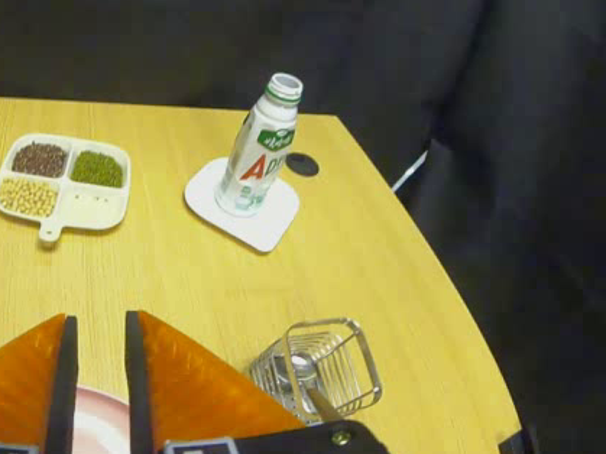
### How much distance separates the camera from point x=250, y=142? Tell me briefly.
Point x=250, y=142 is at a depth of 51.6 centimeters.

### How much distance separates the camera from point x=213, y=117? Tell me briefly.
Point x=213, y=117 is at a depth of 76.4 centimeters.

### How much distance separates the camera from point x=54, y=120? Tell me briefly.
Point x=54, y=120 is at a depth of 60.7 centimeters.

